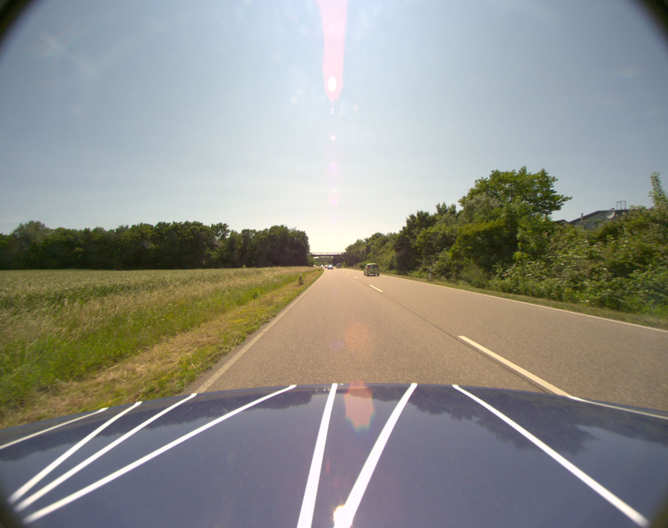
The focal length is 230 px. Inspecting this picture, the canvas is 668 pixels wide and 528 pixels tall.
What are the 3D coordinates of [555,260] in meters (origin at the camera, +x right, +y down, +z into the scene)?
(10.02, -0.26, 10.69)

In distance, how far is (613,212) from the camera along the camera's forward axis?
34055mm

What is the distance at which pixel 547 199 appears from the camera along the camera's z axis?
29.1 meters

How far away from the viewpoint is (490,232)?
51.8 feet

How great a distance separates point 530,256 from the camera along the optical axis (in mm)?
12898

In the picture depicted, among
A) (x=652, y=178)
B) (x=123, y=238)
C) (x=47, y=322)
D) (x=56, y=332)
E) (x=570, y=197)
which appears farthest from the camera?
(x=123, y=238)

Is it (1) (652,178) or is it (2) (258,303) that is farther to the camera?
(1) (652,178)

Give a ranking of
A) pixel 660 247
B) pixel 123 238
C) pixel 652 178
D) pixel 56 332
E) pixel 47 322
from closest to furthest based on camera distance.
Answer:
pixel 56 332 < pixel 47 322 < pixel 660 247 < pixel 652 178 < pixel 123 238

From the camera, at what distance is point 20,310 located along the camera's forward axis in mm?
5836

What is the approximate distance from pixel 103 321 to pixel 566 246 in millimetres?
19681

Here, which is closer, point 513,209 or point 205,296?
point 205,296

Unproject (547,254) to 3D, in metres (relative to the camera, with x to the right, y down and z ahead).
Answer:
(11.32, -0.63, 12.52)

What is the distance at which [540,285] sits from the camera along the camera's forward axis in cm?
1080

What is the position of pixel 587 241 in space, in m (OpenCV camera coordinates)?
(12.12, -1.20, 11.26)

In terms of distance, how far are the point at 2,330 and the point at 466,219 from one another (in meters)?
31.3

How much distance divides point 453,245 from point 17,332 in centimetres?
2564

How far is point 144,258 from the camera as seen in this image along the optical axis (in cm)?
7962

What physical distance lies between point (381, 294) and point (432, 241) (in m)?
15.1

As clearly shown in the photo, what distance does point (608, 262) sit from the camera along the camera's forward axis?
28.4ft

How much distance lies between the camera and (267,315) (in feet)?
25.3

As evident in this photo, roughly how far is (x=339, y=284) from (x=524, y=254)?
39.7 ft

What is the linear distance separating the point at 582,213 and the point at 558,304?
146 ft

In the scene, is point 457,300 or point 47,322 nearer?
point 47,322
